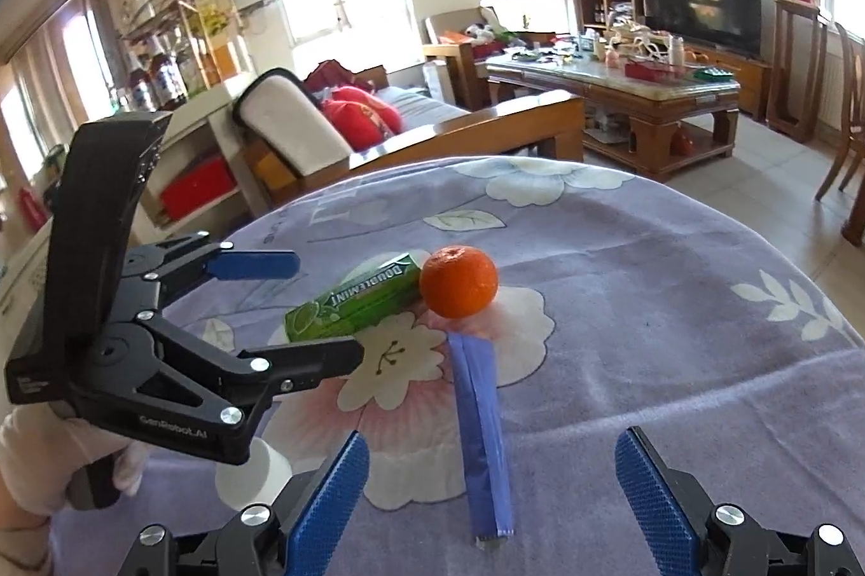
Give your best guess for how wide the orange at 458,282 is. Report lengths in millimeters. roughly 36 millimeters
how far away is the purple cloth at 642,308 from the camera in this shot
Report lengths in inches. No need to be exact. 7 inches, roughly.
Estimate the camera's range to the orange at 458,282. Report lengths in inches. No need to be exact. Its depth is about 7 inches.
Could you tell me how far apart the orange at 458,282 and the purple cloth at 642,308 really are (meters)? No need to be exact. About 0.09 meters, straight-line.
